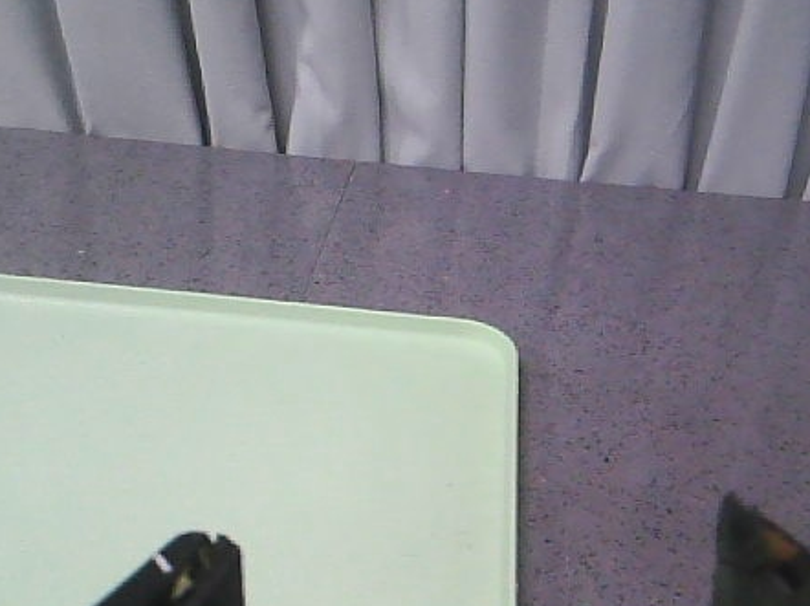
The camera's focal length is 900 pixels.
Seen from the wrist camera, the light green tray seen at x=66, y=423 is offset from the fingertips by 7.9 in to the left.
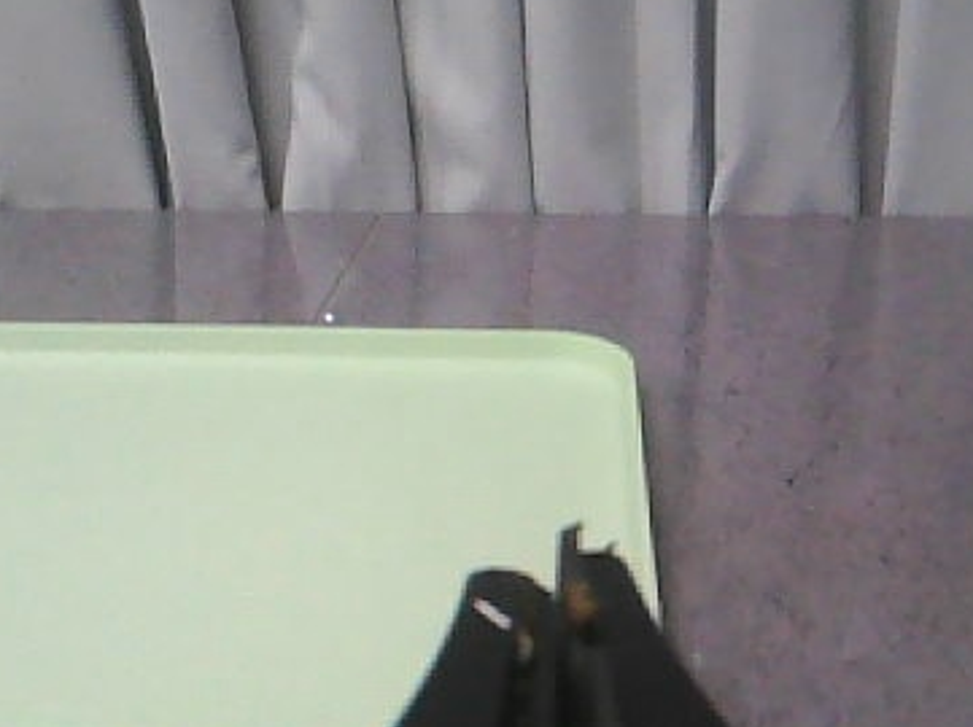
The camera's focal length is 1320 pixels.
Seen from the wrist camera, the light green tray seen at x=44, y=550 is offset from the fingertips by 5.5 in to the left.
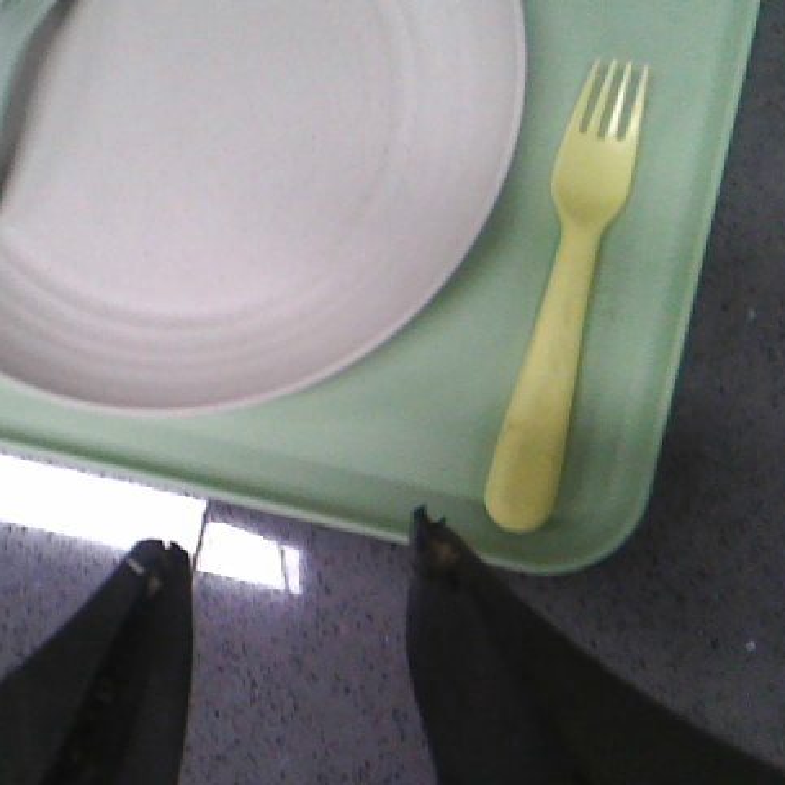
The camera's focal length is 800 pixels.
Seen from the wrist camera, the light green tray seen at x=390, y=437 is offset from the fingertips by 1.3 in to the right.
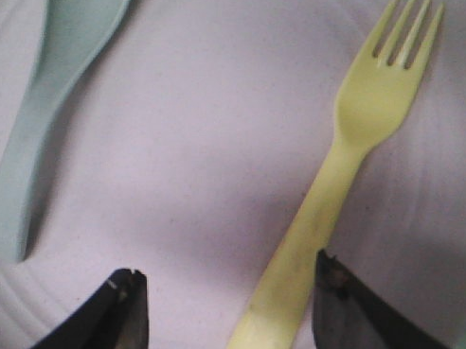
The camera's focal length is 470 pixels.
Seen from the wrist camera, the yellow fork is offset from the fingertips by 2.1 in to the right.
